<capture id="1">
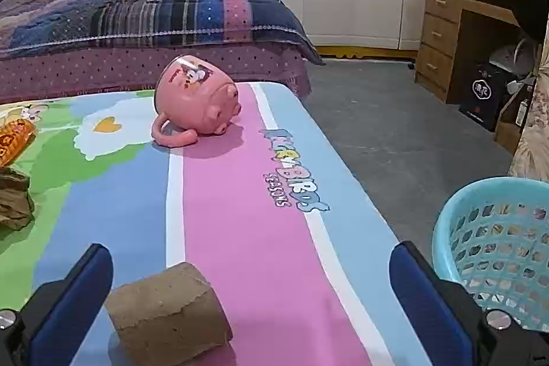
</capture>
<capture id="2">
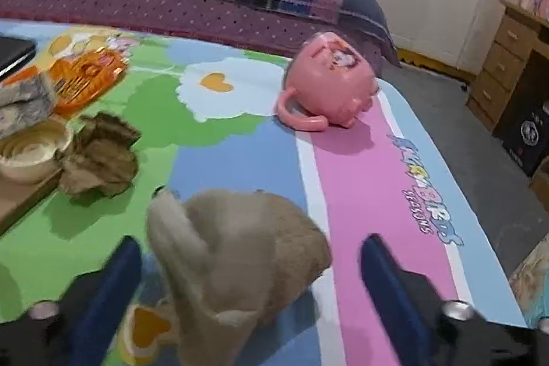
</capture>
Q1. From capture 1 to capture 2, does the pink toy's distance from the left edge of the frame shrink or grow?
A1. grow

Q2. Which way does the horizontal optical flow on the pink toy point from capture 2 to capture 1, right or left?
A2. left

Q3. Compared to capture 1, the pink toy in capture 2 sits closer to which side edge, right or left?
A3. right

